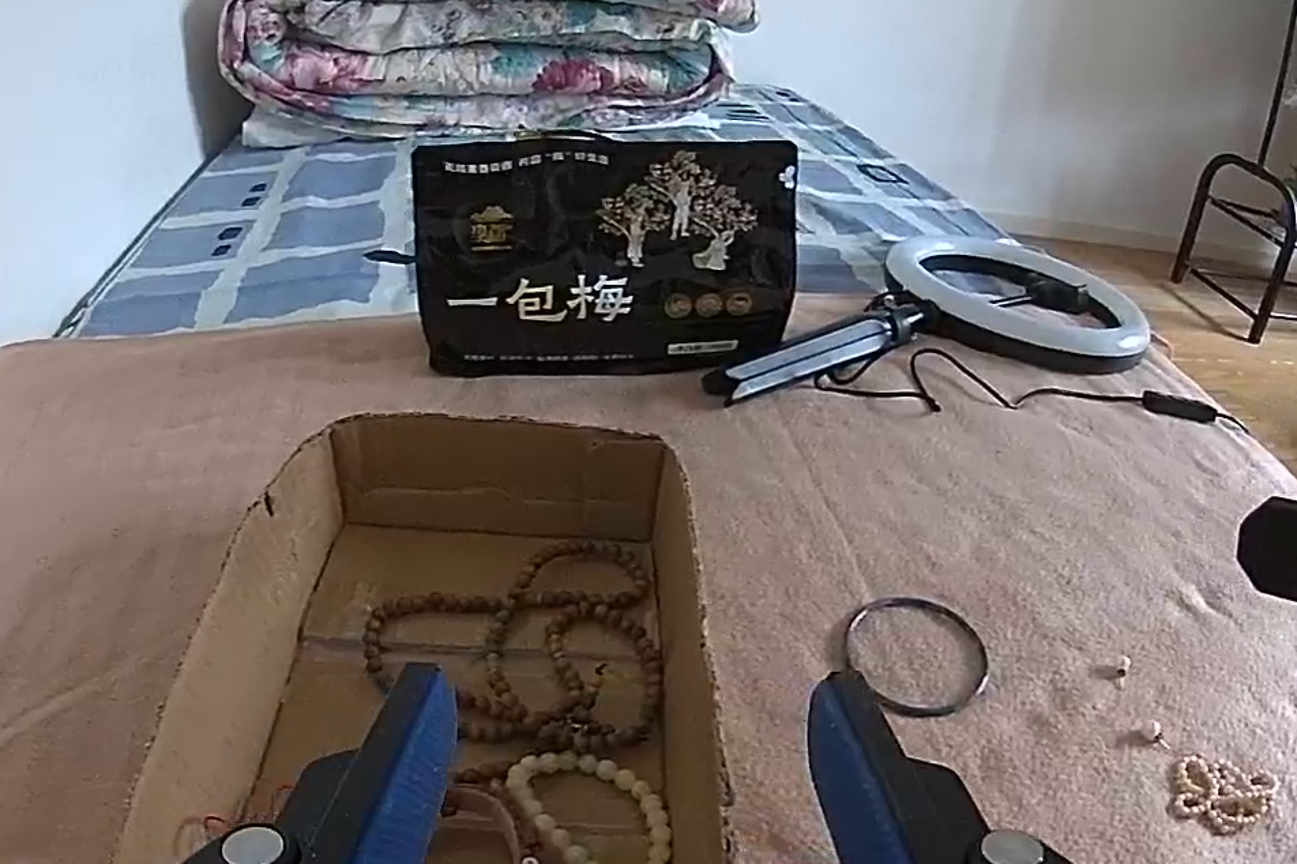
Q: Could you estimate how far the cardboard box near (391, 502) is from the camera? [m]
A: approx. 0.393 meters
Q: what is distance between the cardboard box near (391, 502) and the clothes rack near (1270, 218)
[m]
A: approx. 2.147 meters
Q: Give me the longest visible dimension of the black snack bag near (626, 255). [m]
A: approx. 0.233 meters
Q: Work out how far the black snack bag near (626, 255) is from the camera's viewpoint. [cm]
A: approx. 49.9 centimeters
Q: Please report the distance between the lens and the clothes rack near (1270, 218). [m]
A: approx. 1.547 meters
